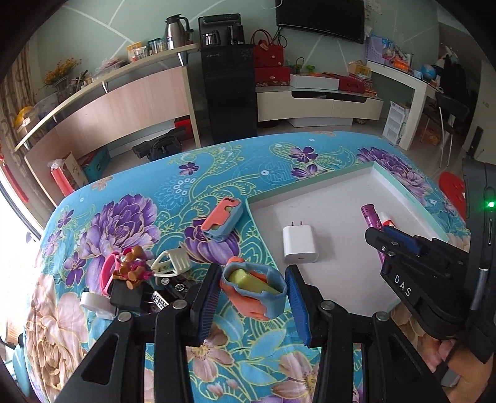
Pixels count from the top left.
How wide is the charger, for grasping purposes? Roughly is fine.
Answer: 4 cm
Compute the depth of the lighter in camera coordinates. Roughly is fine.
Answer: 18 cm
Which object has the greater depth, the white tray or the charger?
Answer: The white tray
